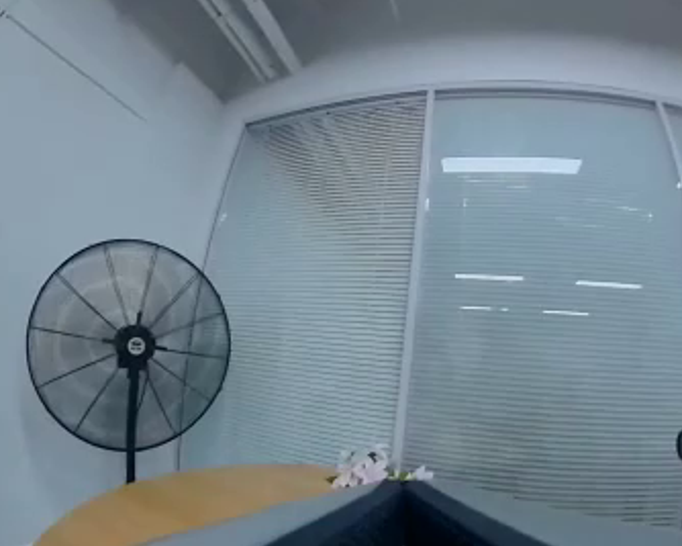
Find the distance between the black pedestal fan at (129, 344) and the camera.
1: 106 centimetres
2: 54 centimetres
1: 106 centimetres
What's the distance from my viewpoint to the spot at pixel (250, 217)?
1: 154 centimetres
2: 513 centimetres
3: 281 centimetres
1: 154 centimetres
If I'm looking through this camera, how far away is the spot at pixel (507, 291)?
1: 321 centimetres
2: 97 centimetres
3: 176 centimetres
2: 97 centimetres
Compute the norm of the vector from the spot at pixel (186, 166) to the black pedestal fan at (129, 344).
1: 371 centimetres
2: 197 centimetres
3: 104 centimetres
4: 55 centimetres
3: 104 centimetres
